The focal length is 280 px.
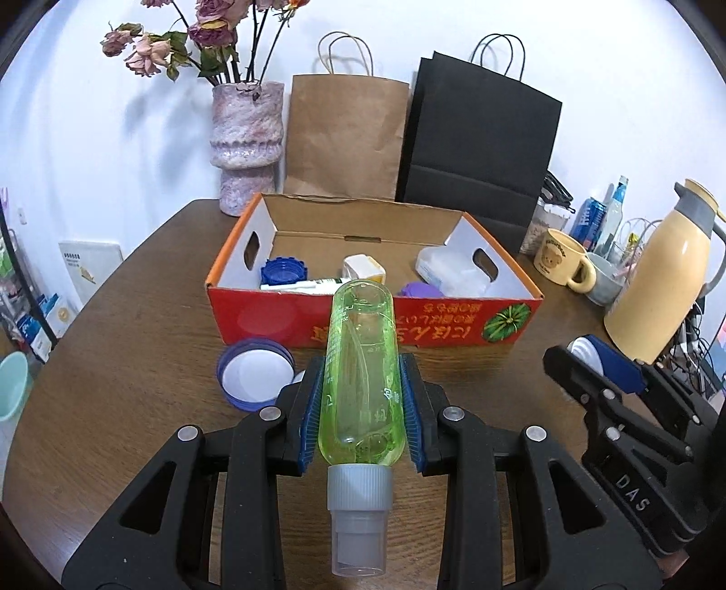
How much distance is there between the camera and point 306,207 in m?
0.39

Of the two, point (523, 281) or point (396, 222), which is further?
point (396, 222)

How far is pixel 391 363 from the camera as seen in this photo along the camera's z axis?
0.10 meters

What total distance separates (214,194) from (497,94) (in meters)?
0.58

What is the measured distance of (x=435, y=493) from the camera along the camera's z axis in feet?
0.51

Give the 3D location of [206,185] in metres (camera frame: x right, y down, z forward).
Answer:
(-0.338, -0.223, 0.514)

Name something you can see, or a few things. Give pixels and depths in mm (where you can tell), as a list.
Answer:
- black paper bag (477, 145): 380 mm
- blue-rimmed lid (254, 375): 216 mm
- bear mug (562, 263): 410 mm
- brown paper bag (345, 136): 416 mm
- red cardboard box (425, 324): 246 mm
- clear green bottle (361, 372)

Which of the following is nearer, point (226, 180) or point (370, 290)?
point (370, 290)

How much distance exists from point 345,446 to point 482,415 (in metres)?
0.18

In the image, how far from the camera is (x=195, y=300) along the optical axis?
0.910ft

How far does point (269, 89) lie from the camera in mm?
333

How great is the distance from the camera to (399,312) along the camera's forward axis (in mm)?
230

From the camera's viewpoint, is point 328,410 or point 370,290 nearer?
point 328,410

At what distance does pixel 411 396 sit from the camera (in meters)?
0.09

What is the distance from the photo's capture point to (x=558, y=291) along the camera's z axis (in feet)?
1.36

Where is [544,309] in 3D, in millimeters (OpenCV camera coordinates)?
(280, 33, 361)

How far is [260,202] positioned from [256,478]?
36.5 cm

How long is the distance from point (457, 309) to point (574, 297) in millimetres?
351
